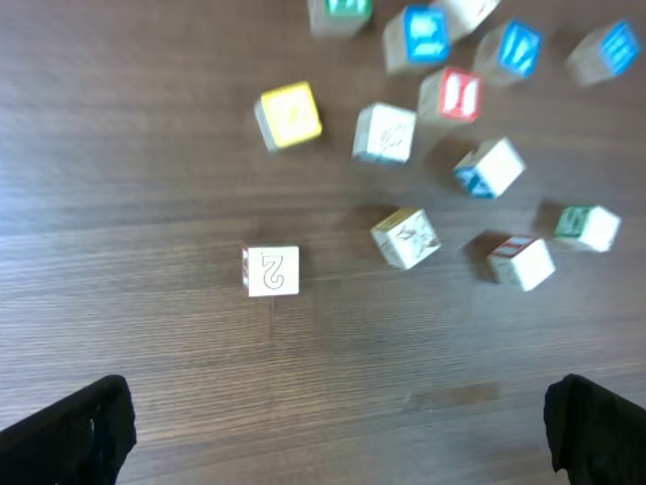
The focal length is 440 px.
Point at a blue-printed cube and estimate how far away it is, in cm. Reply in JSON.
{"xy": [509, 49], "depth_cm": 29.9}
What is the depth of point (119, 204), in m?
0.257
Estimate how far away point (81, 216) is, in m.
0.252
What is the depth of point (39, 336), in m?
0.249
